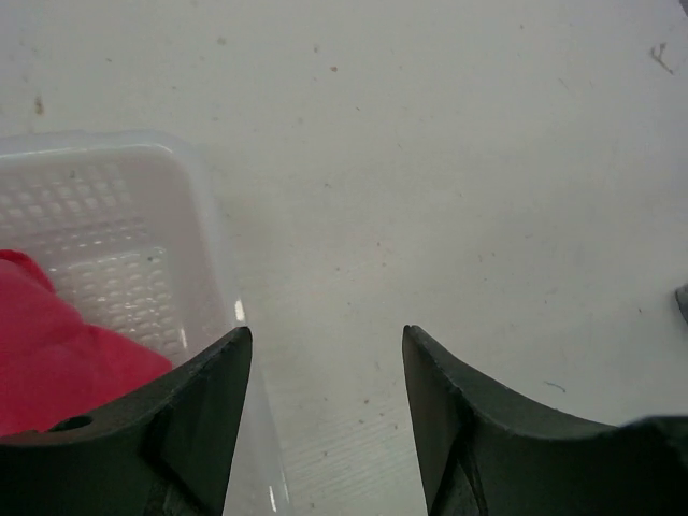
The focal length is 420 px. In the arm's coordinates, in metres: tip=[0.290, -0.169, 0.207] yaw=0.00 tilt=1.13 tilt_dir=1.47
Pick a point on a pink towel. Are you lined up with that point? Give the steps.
Pink towel: at (66, 366)
Going straight down, the gripper lands at: (285, 358)
Offset right in the picture ≈ -0.128 m
Offset up in the picture ≈ -0.009 m
Picture right, in the arm's axes = (cos(yaw), sin(yaw)) = (cos(0.00), sin(0.00)) = (1.000, 0.000)
Picture up, in the arm's axes = (-sin(yaw), cos(yaw)) = (0.000, 1.000)
Move = offset right * picture right + offset up * picture up = -0.128 * (1.000, 0.000) + (-0.009) * (0.000, 1.000) = (-0.128, -0.009) m
Goal = tip + move = (0.290, -0.169) + (-0.128, -0.009) = (0.162, -0.178) m
Length of the move = sqrt((-0.128)^2 + (-0.009)^2) = 0.128 m
Lined up (within 0.02 m)? 0.128 >= 0.02, so no
